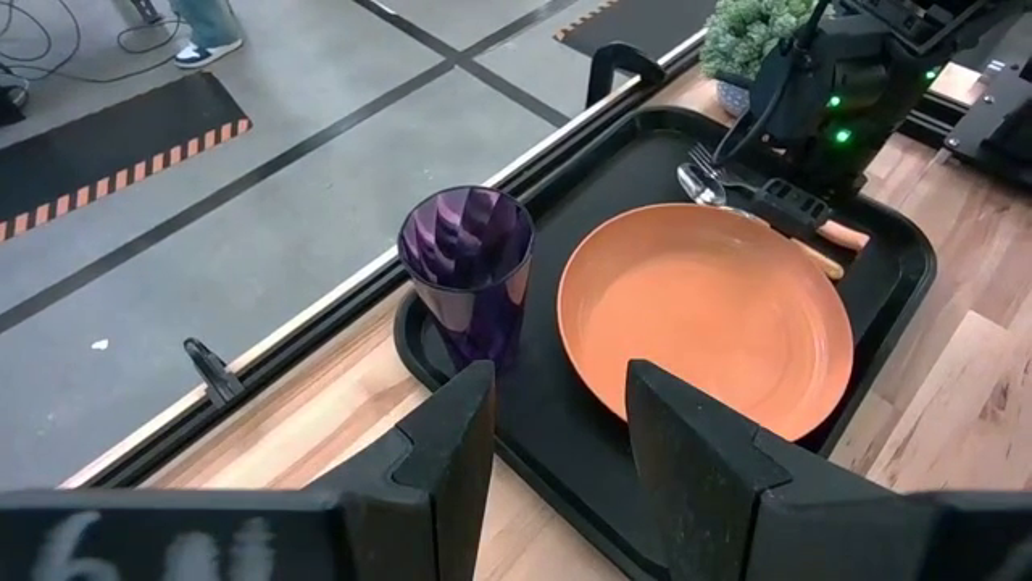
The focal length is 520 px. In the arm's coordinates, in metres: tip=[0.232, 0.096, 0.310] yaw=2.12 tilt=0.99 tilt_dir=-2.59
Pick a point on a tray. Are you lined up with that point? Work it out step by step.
Tray: pixel (565, 444)
Going straight down, the gripper lands: below the image
Gap right in the image ~ 0.021 m
Gap up in the image ~ 0.108 m
Image right, in the arm's axes = (cos(yaw), sin(yaw)) = (cos(2.12), sin(2.12)) = (-0.522, 0.853)
Image up, in the arm's axes = (-sin(yaw), cos(yaw)) = (-0.853, -0.522)
Move = gap right * image right + gap up * image up = 0.021 * (-0.522, 0.853) + 0.108 * (-0.853, -0.522) = (-0.103, -0.038) m
Target = tip + move = (0.232, 0.096) + (-0.103, -0.038) = (0.129, 0.058) m
Length of the move = sqrt((-0.103)**2 + (-0.038)**2) = 0.110 m
Lined up (within 0.02 m)? 0.110 >= 0.02, so no
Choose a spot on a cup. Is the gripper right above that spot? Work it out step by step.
Cup: pixel (468, 228)
Going straight down, the gripper lands: below the image
Gap right in the image ~ -0.049 m
Gap up in the image ~ 0.213 m
Image right, in the arm's axes = (cos(yaw), sin(yaw)) = (cos(2.12), sin(2.12)) = (-0.522, 0.853)
Image up, in the arm's axes = (-sin(yaw), cos(yaw)) = (-0.853, -0.522)
Move = gap right * image right + gap up * image up = -0.049 * (-0.522, 0.853) + 0.213 * (-0.853, -0.522) = (-0.156, -0.153) m
Target = tip + move = (0.232, 0.096) + (-0.156, -0.153) = (0.076, -0.057) m
Length of the move = sqrt((-0.156)**2 + (-0.153)**2) = 0.219 m
Lined up (within 0.02 m)? 0.219 >= 0.02, so no
